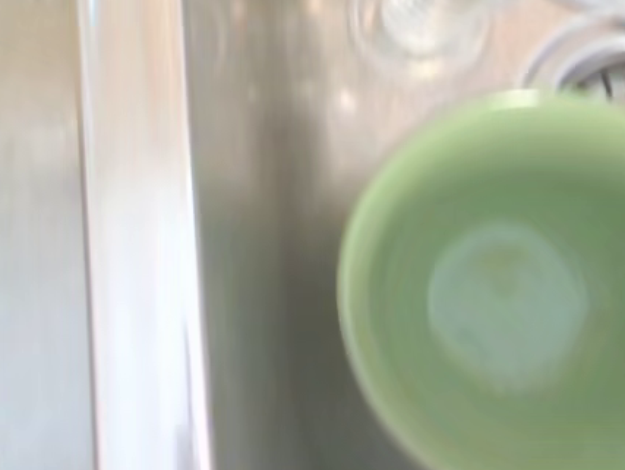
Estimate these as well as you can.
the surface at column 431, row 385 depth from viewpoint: 0.370 m.
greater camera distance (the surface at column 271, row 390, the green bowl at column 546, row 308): The green bowl at column 546, row 308.
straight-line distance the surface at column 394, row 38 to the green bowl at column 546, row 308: 0.148 m.
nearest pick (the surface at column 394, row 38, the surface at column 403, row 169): The surface at column 403, row 169.
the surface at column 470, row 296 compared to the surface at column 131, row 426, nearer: The surface at column 131, row 426.
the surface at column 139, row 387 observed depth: 0.228 m.
